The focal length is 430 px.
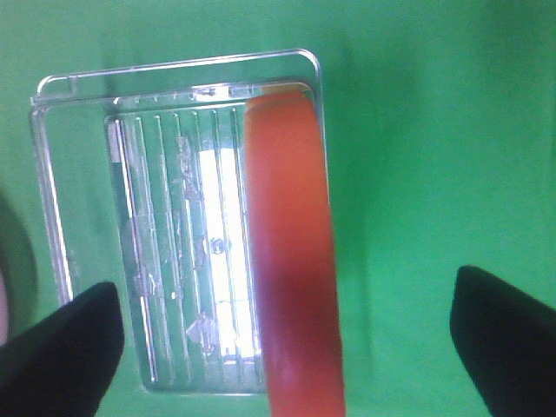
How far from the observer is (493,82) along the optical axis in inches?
8.55

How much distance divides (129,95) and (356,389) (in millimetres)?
215

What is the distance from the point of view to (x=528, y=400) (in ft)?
0.289

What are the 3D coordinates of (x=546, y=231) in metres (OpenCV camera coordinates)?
(0.138, 0.020, 0.226)

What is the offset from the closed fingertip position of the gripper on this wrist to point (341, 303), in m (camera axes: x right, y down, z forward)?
(0.037, 0.032, 0.131)

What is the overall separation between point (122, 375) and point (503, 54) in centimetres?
28.9

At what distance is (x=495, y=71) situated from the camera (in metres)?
0.216

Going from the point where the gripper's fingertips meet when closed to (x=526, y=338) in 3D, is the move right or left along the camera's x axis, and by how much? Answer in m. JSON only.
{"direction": "right", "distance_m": 0.050}

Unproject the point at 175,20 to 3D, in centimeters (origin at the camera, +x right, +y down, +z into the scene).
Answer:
(-5.6, -9.4, 23.7)

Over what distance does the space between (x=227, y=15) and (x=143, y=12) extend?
0.154 ft

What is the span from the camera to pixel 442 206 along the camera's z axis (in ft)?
0.760

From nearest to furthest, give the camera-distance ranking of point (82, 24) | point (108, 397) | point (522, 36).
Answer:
point (522, 36)
point (82, 24)
point (108, 397)

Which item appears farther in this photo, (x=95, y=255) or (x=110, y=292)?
(x=95, y=255)

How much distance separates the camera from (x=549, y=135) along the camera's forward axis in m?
0.217

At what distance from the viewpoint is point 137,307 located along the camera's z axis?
0.269 meters

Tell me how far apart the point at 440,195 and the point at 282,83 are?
0.337 ft

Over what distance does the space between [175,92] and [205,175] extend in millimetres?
49

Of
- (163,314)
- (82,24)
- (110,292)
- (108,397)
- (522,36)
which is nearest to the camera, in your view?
(110,292)

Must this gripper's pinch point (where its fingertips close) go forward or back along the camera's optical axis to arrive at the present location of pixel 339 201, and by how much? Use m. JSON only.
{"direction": "forward", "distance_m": 0.119}

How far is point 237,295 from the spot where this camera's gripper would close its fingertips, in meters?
0.143

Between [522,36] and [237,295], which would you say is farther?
[237,295]

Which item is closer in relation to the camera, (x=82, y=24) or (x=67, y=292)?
(x=82, y=24)

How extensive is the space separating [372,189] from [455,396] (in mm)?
128

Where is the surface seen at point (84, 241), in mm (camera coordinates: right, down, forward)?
(-118, 30, 268)

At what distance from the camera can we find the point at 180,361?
0.271 m

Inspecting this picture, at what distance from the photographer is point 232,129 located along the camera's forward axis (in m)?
0.242

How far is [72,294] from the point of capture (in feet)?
0.906
